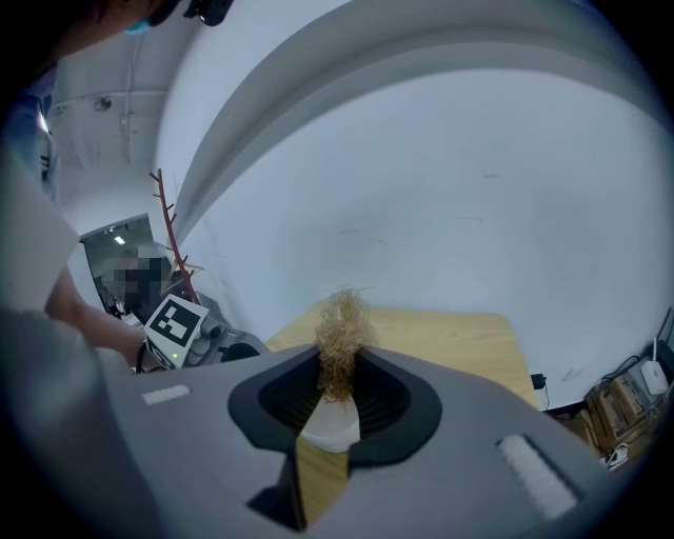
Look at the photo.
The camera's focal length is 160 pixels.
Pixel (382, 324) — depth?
About 404 mm

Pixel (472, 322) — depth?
About 314 mm

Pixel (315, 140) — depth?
About 373 mm

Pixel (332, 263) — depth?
About 501 mm

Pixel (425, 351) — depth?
About 290 mm

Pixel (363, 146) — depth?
About 327 mm

